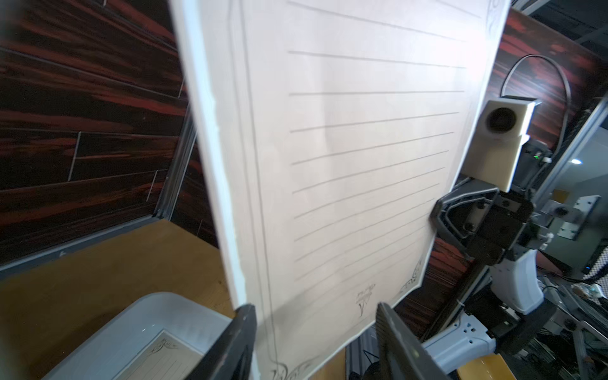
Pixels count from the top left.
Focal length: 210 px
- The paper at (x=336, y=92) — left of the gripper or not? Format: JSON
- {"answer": false}
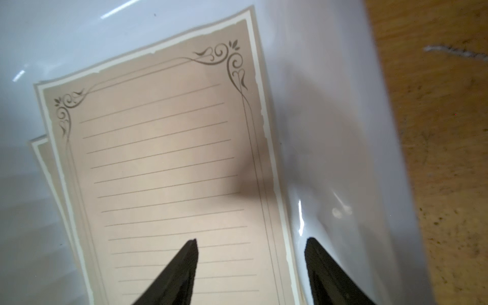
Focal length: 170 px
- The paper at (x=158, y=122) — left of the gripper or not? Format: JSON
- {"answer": true}
